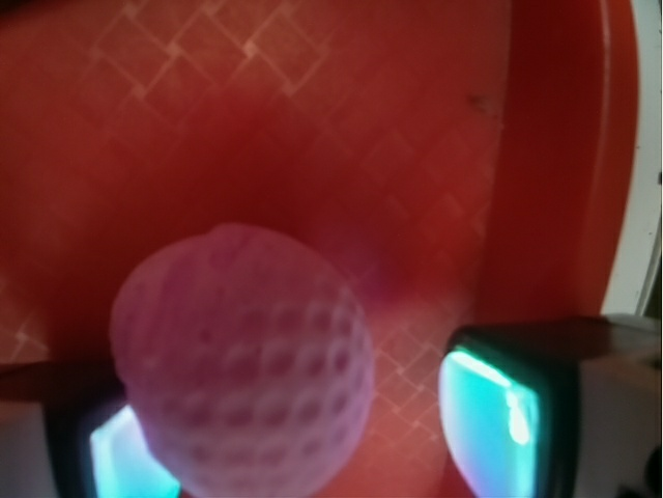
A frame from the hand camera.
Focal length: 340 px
### Can you tell how far point (x=115, y=110) is from the camera, in mm? Number only.
62

### Estimate depth: point (x=220, y=150). Measure in mm. Number only.
68

### i need the depth for point (x=233, y=157)
Measure in mm. Number only.
68

